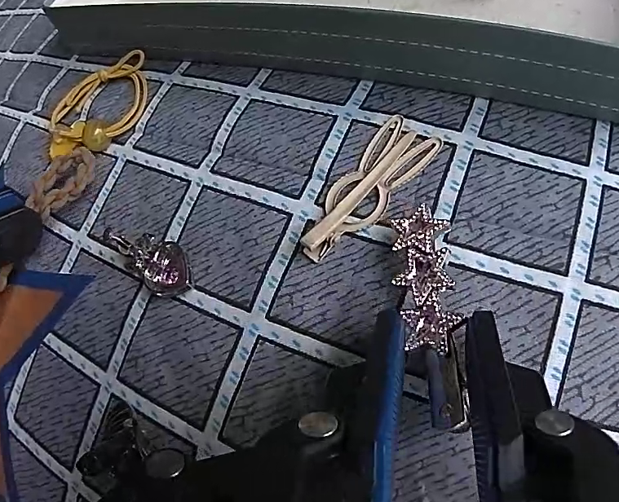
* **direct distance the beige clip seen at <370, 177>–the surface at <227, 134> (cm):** 6.0
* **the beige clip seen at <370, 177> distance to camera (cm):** 15.5
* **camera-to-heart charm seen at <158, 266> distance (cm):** 16.4
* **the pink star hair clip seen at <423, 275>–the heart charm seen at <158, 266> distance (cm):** 8.7
